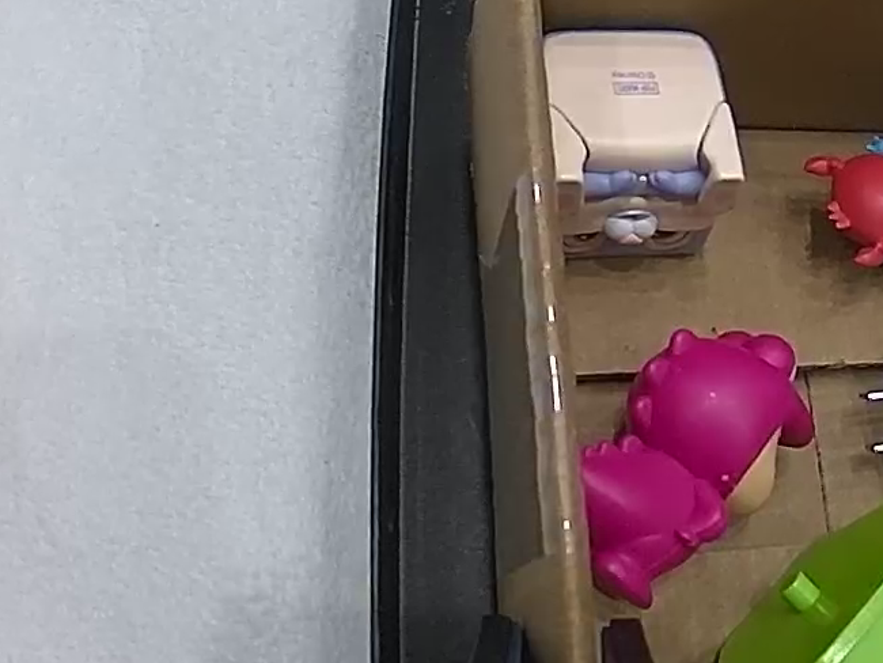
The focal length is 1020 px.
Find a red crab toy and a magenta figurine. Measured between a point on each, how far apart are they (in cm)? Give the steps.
Red crab toy: at (880, 190), depth ≈ 23.4 cm
Magenta figurine: at (713, 410), depth ≈ 21.0 cm
Difference across the image ≈ 7.0 cm
Depth difference = 23.4 − 21.0 = 2.4 cm
Straight-line distance = √(difference across the image² + depth difference²) = √(7.0² + 2.4²) = 7.4 cm
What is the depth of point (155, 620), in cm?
23.0
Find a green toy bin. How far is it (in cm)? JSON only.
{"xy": [864, 632], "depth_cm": 17.8}
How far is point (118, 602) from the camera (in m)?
0.23
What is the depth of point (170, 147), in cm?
26.4
